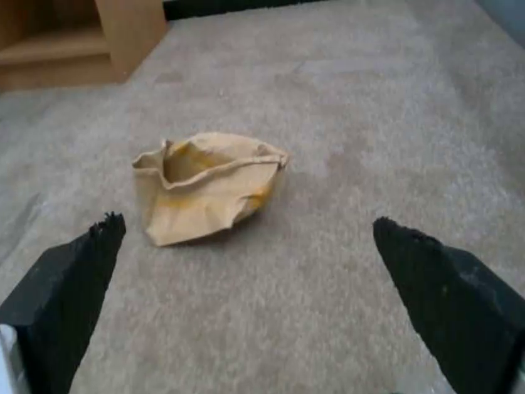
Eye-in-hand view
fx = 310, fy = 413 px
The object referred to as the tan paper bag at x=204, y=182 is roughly 17.6 centimetres long.
